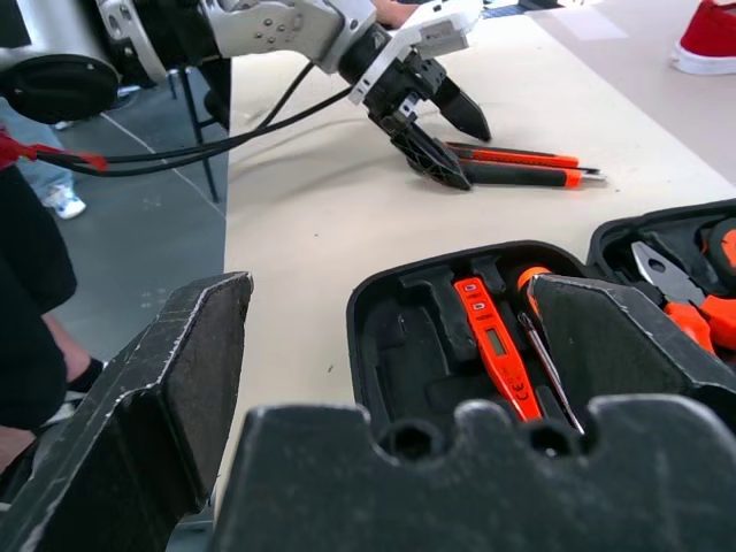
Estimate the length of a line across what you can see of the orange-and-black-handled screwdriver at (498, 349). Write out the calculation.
Physical size ≈ 1.9 cm
Opposite edges: (481, 357), (513, 343)
Apparent size = sqrt((513 - 481)^2 + (357 - 343)^2) = 35 px
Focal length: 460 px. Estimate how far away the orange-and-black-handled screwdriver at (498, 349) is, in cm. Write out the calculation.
Distance from the camera = focal length * physical size / apparent size = 460 * 1.9 / 35 = 25.0 cm
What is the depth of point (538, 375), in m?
0.235
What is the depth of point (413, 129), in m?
0.359
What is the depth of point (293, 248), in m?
0.333
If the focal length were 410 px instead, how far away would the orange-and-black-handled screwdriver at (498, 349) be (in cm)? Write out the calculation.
Distance from the camera = focal length * physical size / apparent size = 410 * 1.9 / 35 = 22.3 cm
